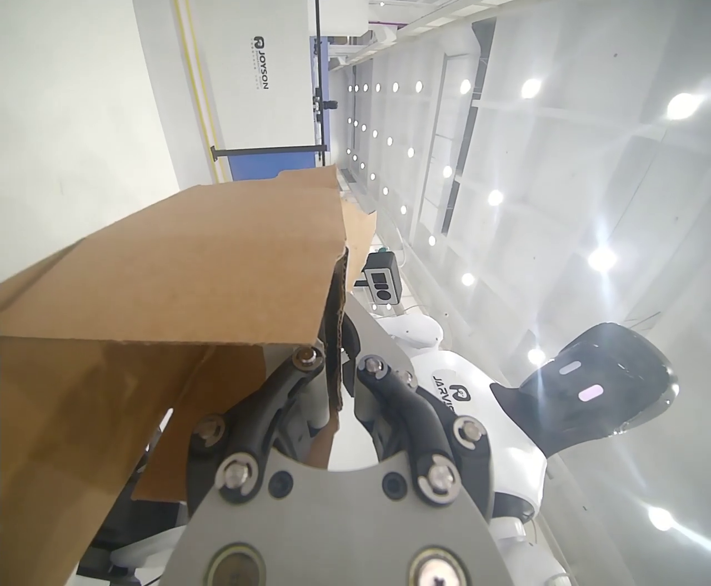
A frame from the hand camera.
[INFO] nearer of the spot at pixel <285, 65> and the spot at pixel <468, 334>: spot at pixel <285, 65>
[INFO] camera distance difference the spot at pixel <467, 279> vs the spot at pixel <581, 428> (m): 5.05
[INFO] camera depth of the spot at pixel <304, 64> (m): 2.34
